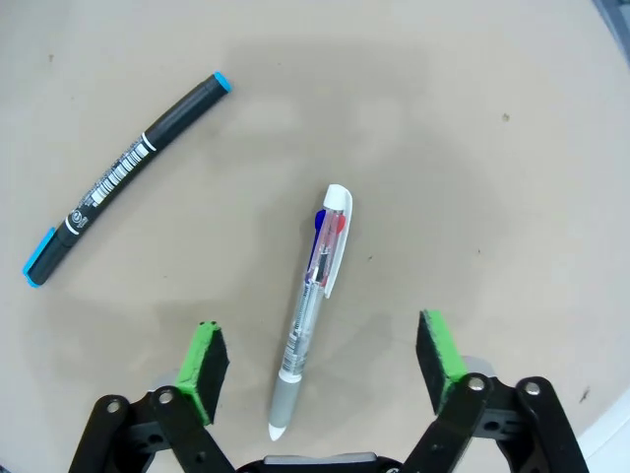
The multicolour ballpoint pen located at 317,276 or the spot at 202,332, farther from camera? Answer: That would be the multicolour ballpoint pen located at 317,276.
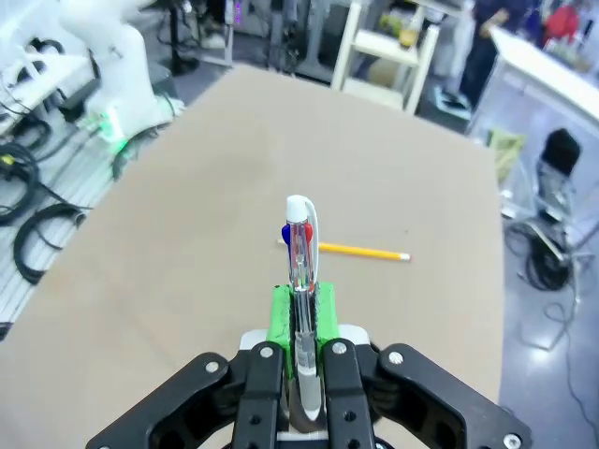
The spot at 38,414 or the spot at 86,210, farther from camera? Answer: That would be the spot at 86,210.
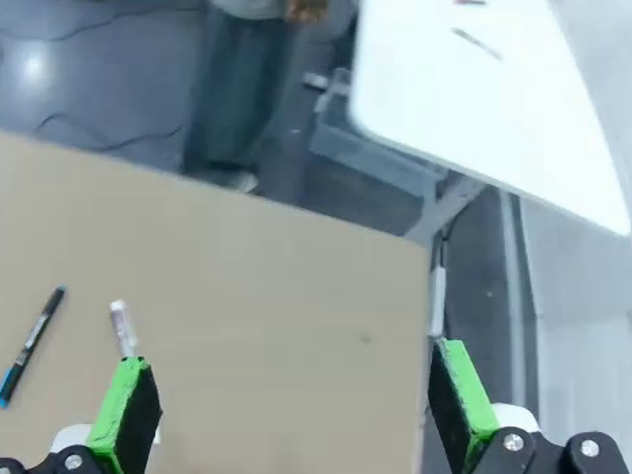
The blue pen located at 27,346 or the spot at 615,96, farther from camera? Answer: That would be the spot at 615,96.
